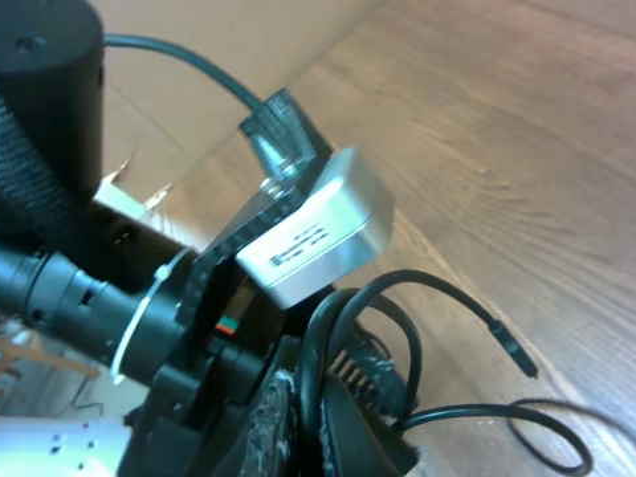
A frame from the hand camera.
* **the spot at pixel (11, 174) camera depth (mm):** 111
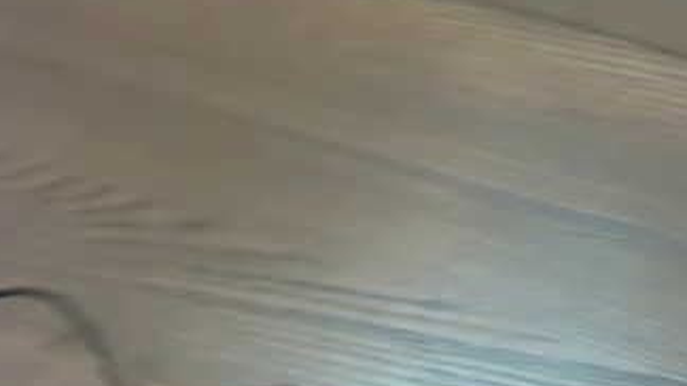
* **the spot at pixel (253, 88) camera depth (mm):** 563
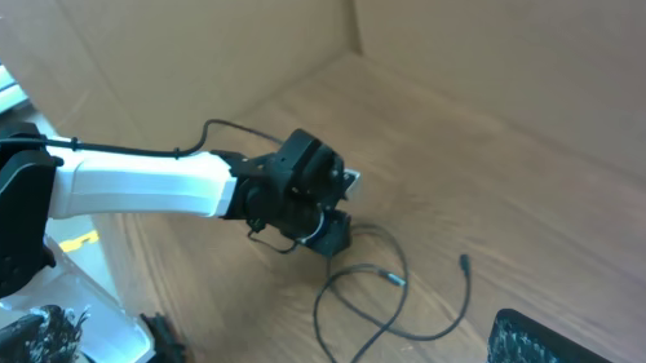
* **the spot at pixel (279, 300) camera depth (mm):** 691
